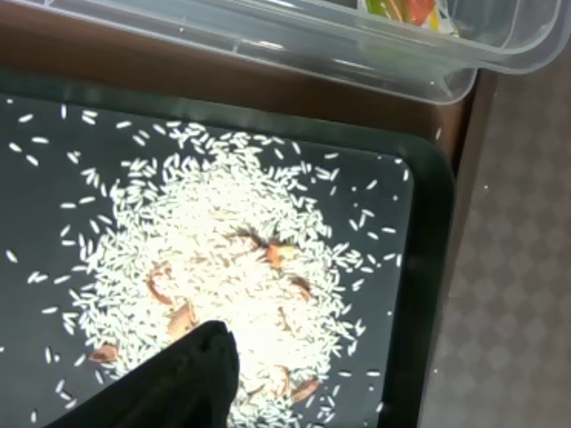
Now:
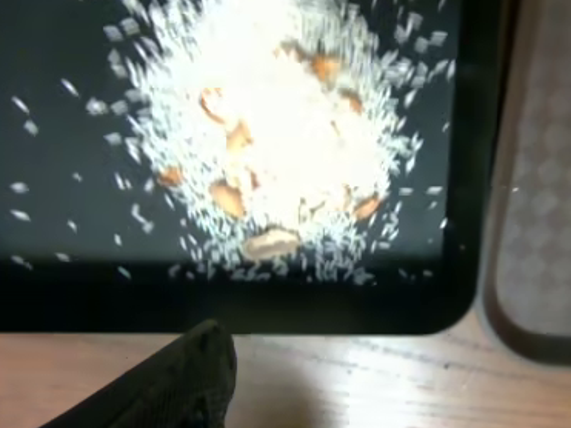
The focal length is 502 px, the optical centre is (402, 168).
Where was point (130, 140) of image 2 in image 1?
[67, 315]
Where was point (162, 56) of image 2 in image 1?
[116, 234]
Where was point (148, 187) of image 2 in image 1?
[79, 362]
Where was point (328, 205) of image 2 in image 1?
[266, 389]
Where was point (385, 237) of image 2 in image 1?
[320, 420]
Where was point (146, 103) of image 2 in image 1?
[92, 279]
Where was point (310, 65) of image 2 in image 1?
[263, 252]
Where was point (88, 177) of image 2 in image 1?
[14, 351]
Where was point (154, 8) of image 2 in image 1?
[117, 189]
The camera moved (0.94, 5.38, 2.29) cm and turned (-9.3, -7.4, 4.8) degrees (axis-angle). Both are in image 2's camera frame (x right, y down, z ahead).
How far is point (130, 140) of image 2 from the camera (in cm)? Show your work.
In image 1: (67, 315)
Lens distortion: small
With the camera's turn undone = (67, 315) rotated by (9.3, 7.4, -4.8) degrees = (172, 245)
Shift in y = 245 - 140 = 105 px
Pixels from centre = 245 - 168 = 77 px
Depth = (focal length · move down - pixels from centre · move ahead) / shift = (502 · 5.38 - 77 · 2.29) / 105 = (2700.76 - 176.33) / 105 = 2524.43 / 105 = 24.0 cm
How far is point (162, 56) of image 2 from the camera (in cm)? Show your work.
In image 1: (116, 234)
Lens distortion: small
With the camera's turn undone = (116, 234) rotated by (9.3, 7.4, -4.8) degrees = (202, 170)
Shift in y = 170 - 56 = 114 px
Pixels from centre = 170 - 168 = 2 px
Depth = (focal length · move down - pixels from centre · move ahead) / shift = (502 · 5.38 - 2 · 2.29) / 114 = (2700.76 - 4.58) / 114 = 2696.18 / 114 = 23.7 cm
